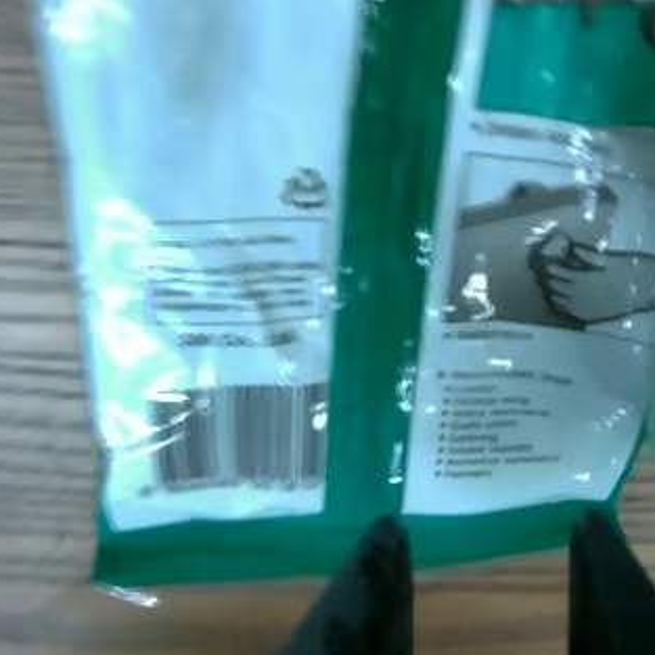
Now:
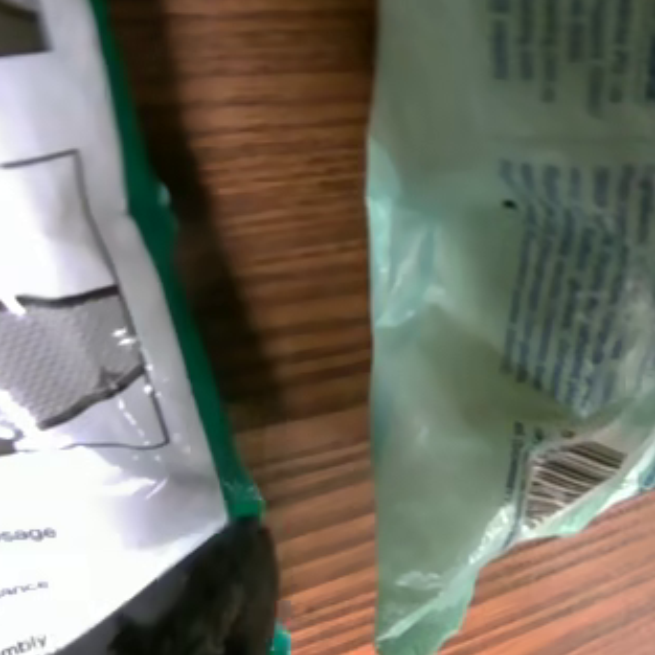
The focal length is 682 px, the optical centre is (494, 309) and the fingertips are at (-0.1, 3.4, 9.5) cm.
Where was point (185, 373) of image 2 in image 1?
out of view
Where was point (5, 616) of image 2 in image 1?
[522, 426]
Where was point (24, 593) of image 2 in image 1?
[535, 416]
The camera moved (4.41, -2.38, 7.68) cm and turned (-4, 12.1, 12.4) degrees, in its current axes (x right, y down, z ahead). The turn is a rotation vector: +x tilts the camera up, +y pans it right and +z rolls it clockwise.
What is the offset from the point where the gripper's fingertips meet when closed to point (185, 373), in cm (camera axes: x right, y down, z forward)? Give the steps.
In image 1: out of view, so can't triangulate
Estimated depth ≈ 8.2 cm
Right of the camera = (x − centre x) × depth / focal length = (185 − 494) × 8.2 / 682 = -3.7 cm
Down from the camera = (y − centre y) × depth / focal length = (373 − 309) × 8.2 / 682 = 0.8 cm
From the fingertips = (right, down, depth) − fingertips = (-3.7, 0.8, 8.2) − (-0.1, 3.4, 9.5) = (-3.6, -2.6, -1.3) cm
Between the fingers? no
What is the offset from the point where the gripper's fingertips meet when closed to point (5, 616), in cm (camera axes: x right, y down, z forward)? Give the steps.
In image 1: (522, 426)
Lens distortion: small
Corrected for the turn = (522, 426) rotated by (4, -12.1, -12.4) degrees = (398, 385)
Parallax in x = 398 − 5 = 393 px
Pixels from centre = 398 − 494 = -96 px
Depth = (focal length × move right − pixels from centre × move ahead) / parallax = (682 × 4.41 − (-96) × 7.68) / 393 = (3007.62 − (-737.28)) / 393 = 3744.9 / 393 = 9.5 cm
Right of the camera = (x − centre x) × depth / focal length = (5 − 494) × 9.5 / 682 = -6.8 cm
Down from the camera = (y − centre y) × depth / focal length = (616 − 309) × 9.5 / 682 = 4.3 cm
From the fingertips = (right, down, depth) − fingertips = (-6.8, 4.3, 9.5) − (-0.1, 3.4, 9.5) = (-6.7, 0.9, 0.0) cm
Between the fingers? no
